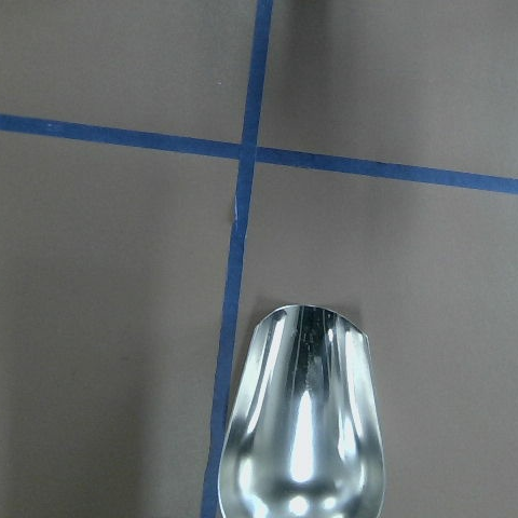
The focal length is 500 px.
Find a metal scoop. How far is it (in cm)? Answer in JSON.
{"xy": [298, 432], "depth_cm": 30.9}
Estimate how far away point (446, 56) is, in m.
0.337
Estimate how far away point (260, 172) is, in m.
0.325
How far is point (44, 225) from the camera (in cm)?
31.2
